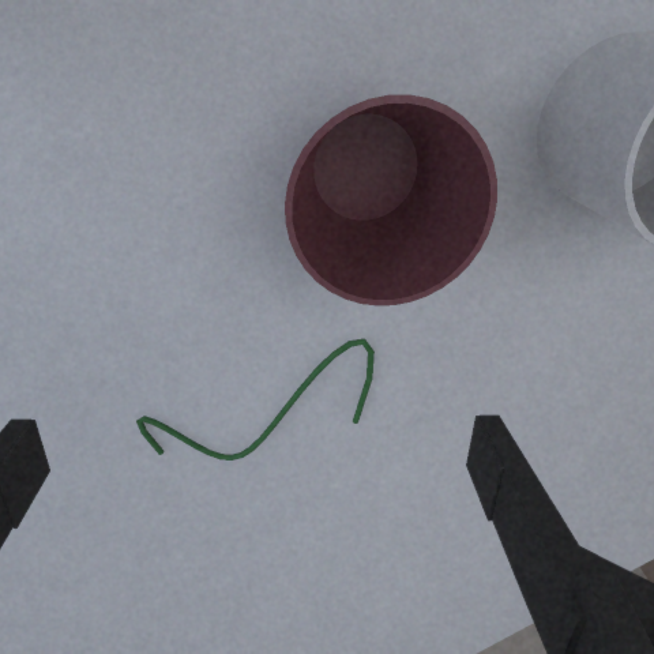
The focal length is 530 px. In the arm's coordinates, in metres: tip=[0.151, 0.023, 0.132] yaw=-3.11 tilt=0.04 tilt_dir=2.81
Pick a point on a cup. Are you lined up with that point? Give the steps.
Cup: pixel (391, 199)
Spot straight below the gripper: (269, 214)
Offset right in the picture ≈ 0.067 m
Offset up in the picture ≈ 0.009 m
Picture right, in the arm's axes = (cos(yaw), sin(yaw)) = (cos(-3.11), sin(-3.11)) = (-1.000, -0.032)
Picture up, in the arm's axes = (-sin(yaw), cos(yaw)) = (0.032, -1.000)
Move = offset right * picture right + offset up * picture up = 0.067 * (-1.000, -0.032) + 0.009 * (0.032, -1.000) = (-0.067, -0.011) m
New position = tip + move = (0.151, 0.023) + (-0.067, -0.011) = (0.084, 0.012) m
Length of the move = sqrt((-0.067)^2 + (-0.011)^2) = 0.068 m
Lined up (within 0.02 m)? 0.068 >= 0.02, so no
